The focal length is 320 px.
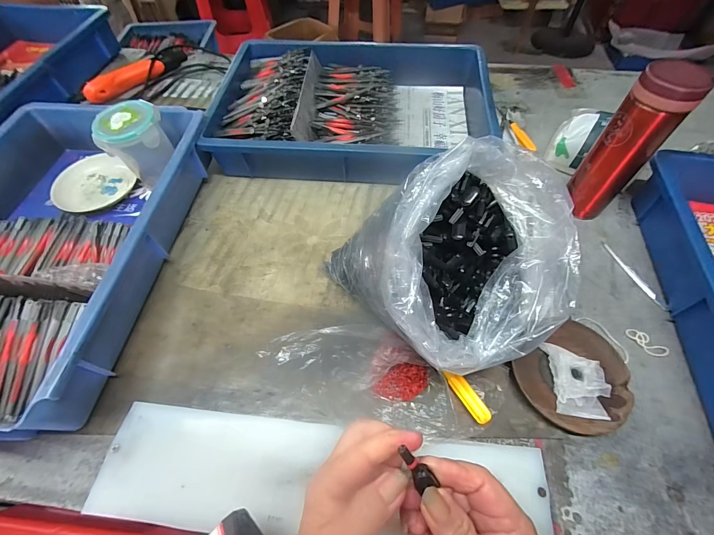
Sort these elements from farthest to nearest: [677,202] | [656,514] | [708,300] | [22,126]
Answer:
[22,126]
[677,202]
[708,300]
[656,514]

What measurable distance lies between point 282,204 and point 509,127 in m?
0.41

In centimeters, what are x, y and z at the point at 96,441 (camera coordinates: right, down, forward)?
(-25.8, 17.2, 32.0)

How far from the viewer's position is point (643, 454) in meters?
0.31

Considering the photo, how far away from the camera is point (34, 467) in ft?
1.01

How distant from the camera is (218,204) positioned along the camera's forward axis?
0.49 metres

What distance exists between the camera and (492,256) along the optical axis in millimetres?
338

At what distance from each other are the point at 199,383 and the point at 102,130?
33.3cm

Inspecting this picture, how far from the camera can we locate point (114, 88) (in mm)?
611

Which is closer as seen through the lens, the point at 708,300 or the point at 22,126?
the point at 708,300

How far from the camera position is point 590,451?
311 millimetres

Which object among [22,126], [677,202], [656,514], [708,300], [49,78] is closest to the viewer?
[656,514]

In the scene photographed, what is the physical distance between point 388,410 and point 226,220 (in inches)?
13.53

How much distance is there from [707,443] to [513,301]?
23.8 centimetres

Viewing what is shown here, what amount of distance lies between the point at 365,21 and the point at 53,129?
1977mm

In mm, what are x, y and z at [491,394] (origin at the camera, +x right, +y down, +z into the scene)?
(136, 128, 325)

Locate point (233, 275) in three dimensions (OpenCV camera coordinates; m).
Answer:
(-0.161, 0.010, 0.422)

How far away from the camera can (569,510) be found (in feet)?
0.94

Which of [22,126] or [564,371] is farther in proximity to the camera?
[22,126]

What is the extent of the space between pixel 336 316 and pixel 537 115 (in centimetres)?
52.9

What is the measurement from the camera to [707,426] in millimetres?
317

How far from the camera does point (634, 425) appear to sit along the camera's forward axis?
0.32 metres

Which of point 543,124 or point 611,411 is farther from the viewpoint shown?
point 543,124
